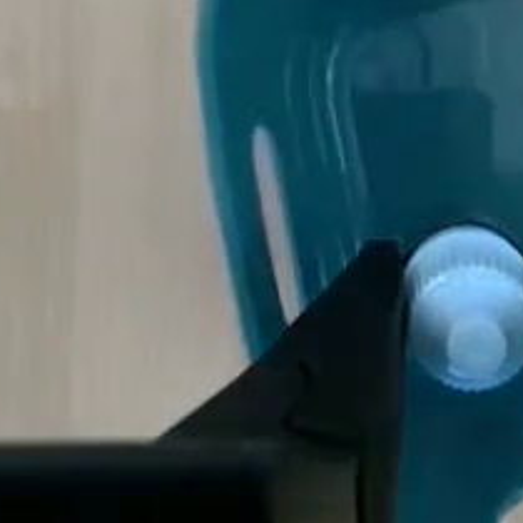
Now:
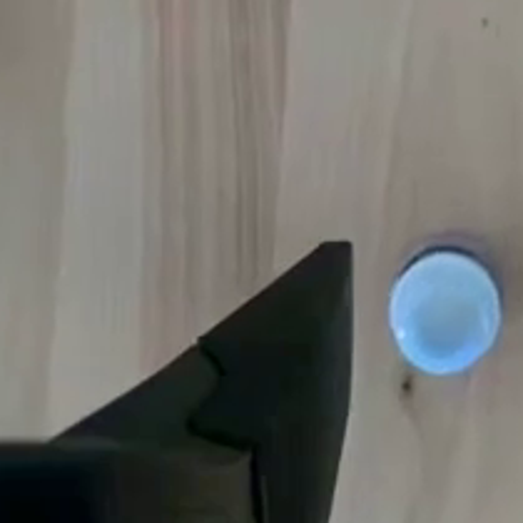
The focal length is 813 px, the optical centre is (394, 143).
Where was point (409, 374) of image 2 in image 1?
out of view
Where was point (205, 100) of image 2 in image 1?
out of view
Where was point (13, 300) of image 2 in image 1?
out of view
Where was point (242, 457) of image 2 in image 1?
on the gripper
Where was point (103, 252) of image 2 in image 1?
out of view
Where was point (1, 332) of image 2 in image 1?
out of view
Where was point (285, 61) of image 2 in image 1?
out of view
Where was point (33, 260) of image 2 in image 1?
out of view
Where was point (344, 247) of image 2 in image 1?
on the gripper
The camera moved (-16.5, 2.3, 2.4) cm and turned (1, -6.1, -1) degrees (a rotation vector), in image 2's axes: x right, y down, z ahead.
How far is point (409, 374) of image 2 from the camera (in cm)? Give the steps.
Match in image 1: out of view, so can't triangulate
Depth: about 16.2 cm
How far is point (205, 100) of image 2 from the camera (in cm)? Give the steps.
Match in image 1: out of view, so can't triangulate
Depth: about 16.8 cm
